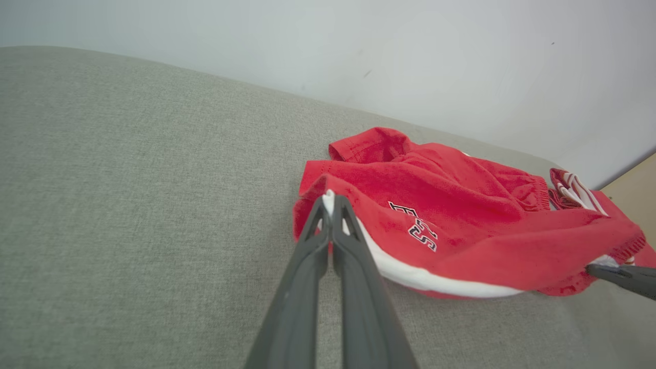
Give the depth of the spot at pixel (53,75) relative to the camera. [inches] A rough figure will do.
8 inches
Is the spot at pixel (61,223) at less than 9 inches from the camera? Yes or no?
Yes
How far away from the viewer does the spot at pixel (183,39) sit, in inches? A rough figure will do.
16 inches
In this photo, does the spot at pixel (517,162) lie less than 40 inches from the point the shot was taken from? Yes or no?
Yes
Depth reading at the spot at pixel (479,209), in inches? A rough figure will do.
8 inches
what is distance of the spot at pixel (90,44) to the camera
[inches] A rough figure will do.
15 inches
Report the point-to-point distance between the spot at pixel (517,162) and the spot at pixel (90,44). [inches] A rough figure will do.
30 inches
